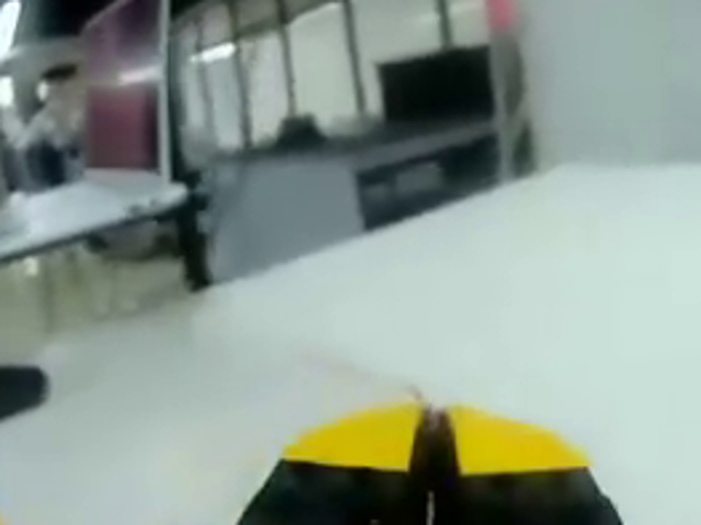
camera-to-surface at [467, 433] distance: 9.9 cm
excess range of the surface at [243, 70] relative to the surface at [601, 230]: 457.9 cm
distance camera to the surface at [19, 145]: 397.1 cm
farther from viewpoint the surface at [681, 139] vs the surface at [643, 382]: the surface at [681, 139]
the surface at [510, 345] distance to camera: 43.6 cm
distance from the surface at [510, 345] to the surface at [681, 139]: 270.1 cm
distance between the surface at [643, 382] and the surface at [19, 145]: 473.7 cm
